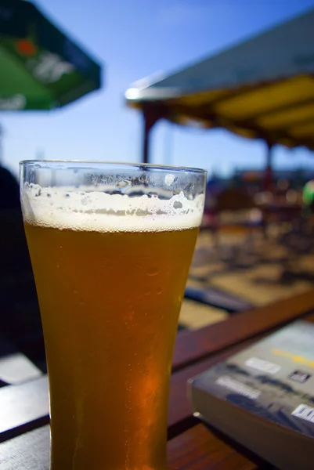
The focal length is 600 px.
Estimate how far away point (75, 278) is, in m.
0.276
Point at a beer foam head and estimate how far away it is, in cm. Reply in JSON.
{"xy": [108, 209], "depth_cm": 27.2}
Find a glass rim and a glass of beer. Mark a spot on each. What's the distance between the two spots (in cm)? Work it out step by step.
Glass rim: at (117, 165), depth ≈ 27.1 cm
Glass of beer: at (110, 301), depth ≈ 27.6 cm
Offset in the image plane ≈ 6.2 cm
Depth offset = 27.6 − 27.1 = 0.5 cm
Distance = √(offset in the image plane² + depth offset²) = √(6.2² + 0.5²) = 6.2 cm
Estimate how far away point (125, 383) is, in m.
0.285
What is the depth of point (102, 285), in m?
0.275
